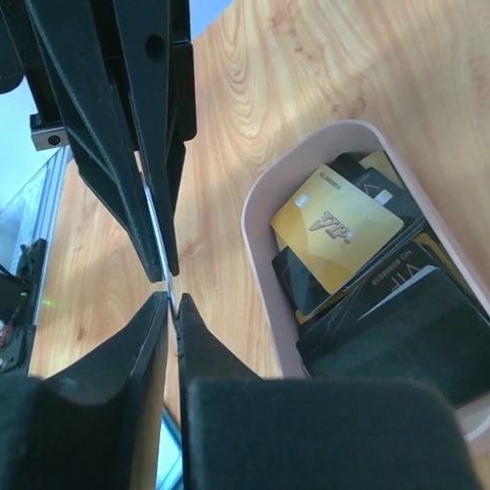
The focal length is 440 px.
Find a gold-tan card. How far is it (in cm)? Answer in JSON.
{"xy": [335, 227], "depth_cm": 26.0}
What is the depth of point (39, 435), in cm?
3.3
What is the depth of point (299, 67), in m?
0.39
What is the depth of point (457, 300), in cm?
19.5
